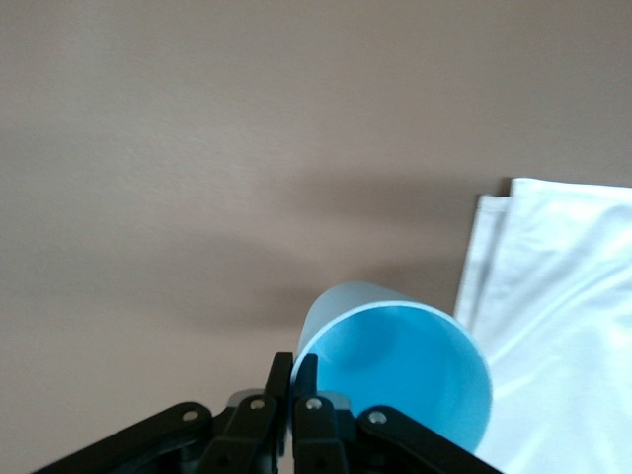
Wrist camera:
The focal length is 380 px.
From this vantage point, how far off is the surface at [197, 244]?
Answer:
Approx. 280 millimetres.
Looking at this photo, what's the depth of the surface at [167, 171]?
Answer:
Approx. 273 millimetres.
How far does the surface at [167, 171] sit from the surface at [293, 374]?
Answer:
Approx. 194 millimetres.
